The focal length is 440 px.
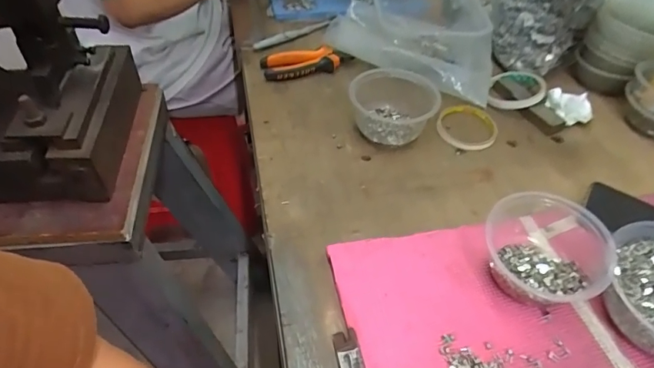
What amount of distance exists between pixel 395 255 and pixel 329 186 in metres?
0.120

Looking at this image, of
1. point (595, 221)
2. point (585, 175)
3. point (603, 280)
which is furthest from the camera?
point (585, 175)

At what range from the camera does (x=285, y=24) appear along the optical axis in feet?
2.504

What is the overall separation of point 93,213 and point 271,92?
0.288 metres

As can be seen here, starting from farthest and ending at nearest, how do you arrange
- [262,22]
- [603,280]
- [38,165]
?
1. [262,22]
2. [38,165]
3. [603,280]

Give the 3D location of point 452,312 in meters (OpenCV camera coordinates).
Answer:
(0.119, 0.122, 0.416)

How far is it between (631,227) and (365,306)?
26.6cm

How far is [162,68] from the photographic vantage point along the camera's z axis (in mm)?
900

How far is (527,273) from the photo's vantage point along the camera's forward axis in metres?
0.416

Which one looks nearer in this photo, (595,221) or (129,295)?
(595,221)

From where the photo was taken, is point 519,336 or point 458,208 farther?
point 458,208

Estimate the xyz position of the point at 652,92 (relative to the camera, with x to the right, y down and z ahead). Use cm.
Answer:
(43.6, -12.3, 58.9)

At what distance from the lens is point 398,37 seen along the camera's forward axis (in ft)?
2.455

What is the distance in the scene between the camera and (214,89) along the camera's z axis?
0.934m

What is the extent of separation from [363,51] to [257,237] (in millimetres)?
749

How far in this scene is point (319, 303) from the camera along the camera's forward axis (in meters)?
0.426

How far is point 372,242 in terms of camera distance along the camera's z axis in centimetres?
46.2

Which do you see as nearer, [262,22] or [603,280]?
[603,280]

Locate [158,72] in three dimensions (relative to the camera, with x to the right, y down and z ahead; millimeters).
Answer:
(-343, -226, 892)

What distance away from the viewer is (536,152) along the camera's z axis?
0.596 metres

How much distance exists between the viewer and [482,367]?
378mm

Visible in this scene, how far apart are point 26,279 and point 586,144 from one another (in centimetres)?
65.9

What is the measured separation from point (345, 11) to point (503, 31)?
0.906 feet
